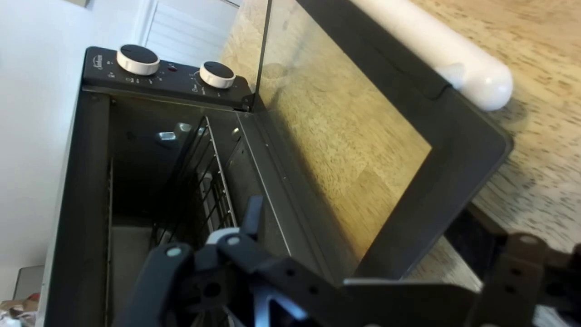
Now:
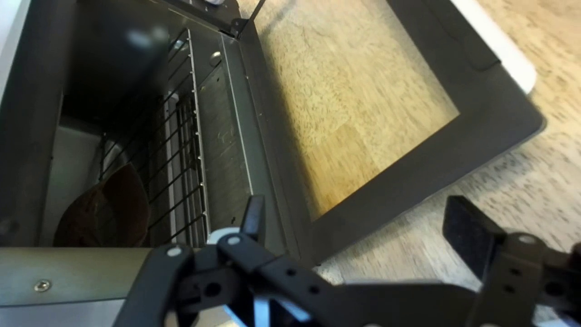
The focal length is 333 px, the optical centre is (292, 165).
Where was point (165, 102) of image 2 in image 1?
[200, 184]
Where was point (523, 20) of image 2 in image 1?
[507, 35]
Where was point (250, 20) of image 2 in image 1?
[256, 93]
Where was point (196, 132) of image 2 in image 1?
[228, 210]
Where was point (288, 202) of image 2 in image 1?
[326, 259]
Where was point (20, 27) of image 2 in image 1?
[66, 160]
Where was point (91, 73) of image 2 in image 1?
[133, 175]
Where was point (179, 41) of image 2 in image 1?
[200, 128]
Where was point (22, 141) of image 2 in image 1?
[76, 261]
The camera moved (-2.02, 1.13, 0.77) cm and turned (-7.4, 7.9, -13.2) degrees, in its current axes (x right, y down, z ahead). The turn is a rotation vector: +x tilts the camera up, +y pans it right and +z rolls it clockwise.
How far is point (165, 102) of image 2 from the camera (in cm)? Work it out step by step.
Same point in image 1: (200, 184)
Lens distortion: small
Without the rotation = (200, 184) rotated by (7.4, -7.9, 13.2) degrees = (151, 113)
Disparity in x = 151 − 165 = -14 px
Pixels from centre = 151 − 292 = -141 px
Depth = (focal length × move right − pixels from centre × move ahead) ÷ disparity = (333 × (-2.02) − (-141) × 0.77) ÷ (-14) = (-672.66 − (-108.57)) ÷ (-14) = -564.09 ÷ (-14) = 40.3 cm
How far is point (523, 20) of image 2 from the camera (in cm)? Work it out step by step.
Same point in image 1: (507, 35)
Lens distortion: small
Without the rotation = (507, 35) rotated by (7.4, -7.9, 13.2) degrees = (483, 43)
Disparity in x = 483 − 523 = -40 px
Pixels from centre = 483 − 292 = 191 px
Depth = (focal length × move right − pixels from centre × move ahead) ÷ disparity = (333 × (-2.02) − 191 × 0.77) ÷ (-40) = (-672.66 − 147.07) ÷ (-40) = -819.73 ÷ (-40) = 20.5 cm
